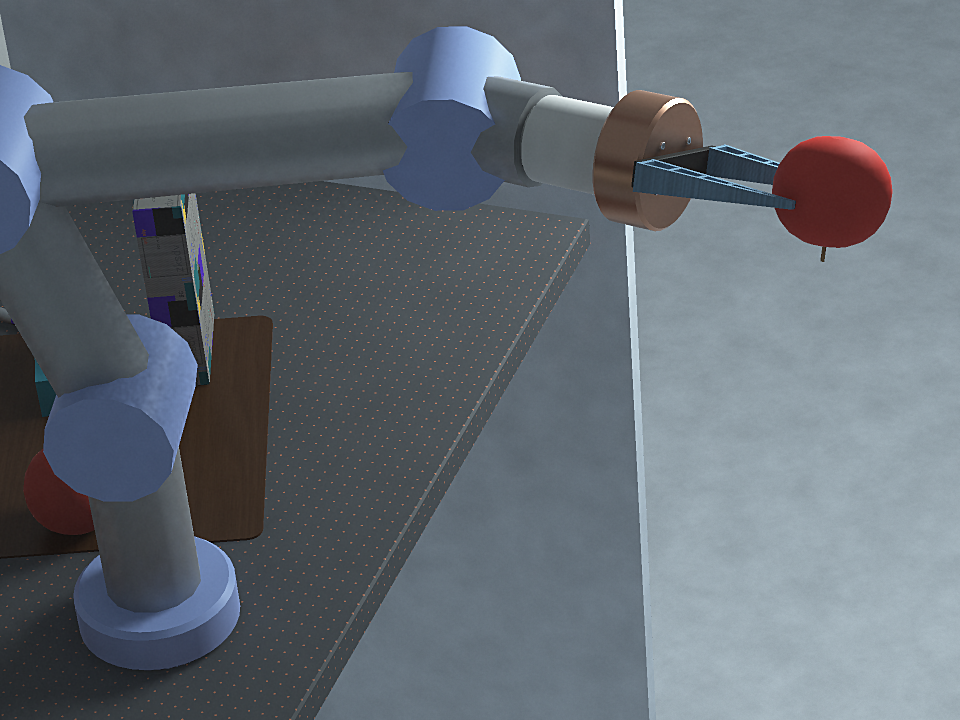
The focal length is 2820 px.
how far away is the point at (x=217, y=639) from the camera in this shot
A. 1.9 metres
B. 8.3 metres
C. 4.0 metres

A. 1.9 metres

How much distance separates the camera from the box at (x=177, y=272)?
A. 2.1 metres
B. 1.1 metres

A. 2.1 metres

Depth to the point at (x=811, y=431), please.
A. 3.3 metres
B. 1.6 metres
C. 7.1 metres
D. 0.7 metres

A. 3.3 metres

Is it the point at (x=363, y=255) or the point at (x=18, y=219) that's closer to the camera?
A. the point at (x=363, y=255)
B. the point at (x=18, y=219)

B. the point at (x=18, y=219)

Which is further off, the point at (x=376, y=69) or the point at (x=206, y=601)?
A. the point at (x=206, y=601)
B. the point at (x=376, y=69)

B. the point at (x=376, y=69)

Estimate how far from the lens the point at (x=252, y=89) is.
A. 3.5 metres
B. 1.8 metres

B. 1.8 metres

How far apart are the box at (x=177, y=272) and the point at (x=376, y=69) in real space, point to point?
A. 0.4 metres
B. 0.6 metres

A. 0.4 metres

